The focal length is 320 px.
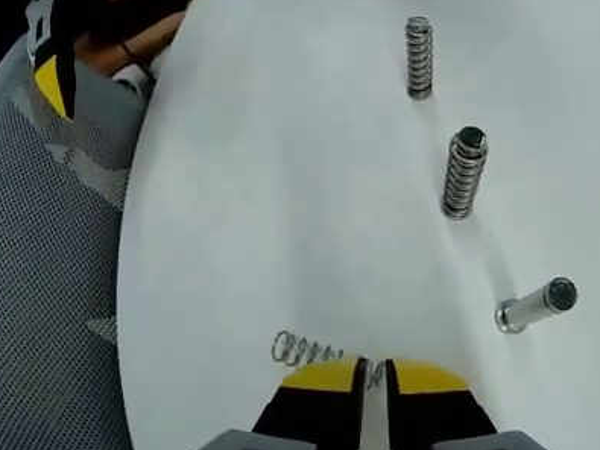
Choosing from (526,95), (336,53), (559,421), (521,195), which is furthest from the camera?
(336,53)

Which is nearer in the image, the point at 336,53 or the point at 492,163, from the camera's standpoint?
the point at 492,163

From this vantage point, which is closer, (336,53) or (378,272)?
(378,272)

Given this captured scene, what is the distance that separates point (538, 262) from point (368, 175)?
0.345 feet

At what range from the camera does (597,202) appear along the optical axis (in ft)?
0.41

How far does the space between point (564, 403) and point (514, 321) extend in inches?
2.20

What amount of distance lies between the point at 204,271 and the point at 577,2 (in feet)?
1.50

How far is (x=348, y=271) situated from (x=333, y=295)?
0.048 feet

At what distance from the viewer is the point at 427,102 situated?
187mm

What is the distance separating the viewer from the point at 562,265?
0.401 ft

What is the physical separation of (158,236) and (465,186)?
0.640ft

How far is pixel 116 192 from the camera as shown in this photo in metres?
0.27

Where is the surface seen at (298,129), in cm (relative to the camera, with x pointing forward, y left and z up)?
(20.9, 0.2, 6.3)

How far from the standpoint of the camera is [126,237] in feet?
0.74

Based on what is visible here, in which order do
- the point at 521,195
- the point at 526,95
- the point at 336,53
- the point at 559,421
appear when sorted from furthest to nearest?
1. the point at 336,53
2. the point at 526,95
3. the point at 521,195
4. the point at 559,421

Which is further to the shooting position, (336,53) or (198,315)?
(336,53)

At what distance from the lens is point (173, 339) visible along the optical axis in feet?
0.58

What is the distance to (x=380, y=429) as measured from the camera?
124 mm

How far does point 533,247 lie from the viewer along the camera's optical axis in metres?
0.13

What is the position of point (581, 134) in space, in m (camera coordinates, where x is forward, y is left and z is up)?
(0.143, -0.178, 0.060)

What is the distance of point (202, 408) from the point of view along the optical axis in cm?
15.5

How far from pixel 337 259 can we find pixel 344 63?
0.16 meters

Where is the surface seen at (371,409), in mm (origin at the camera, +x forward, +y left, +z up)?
(129, -29, -86)
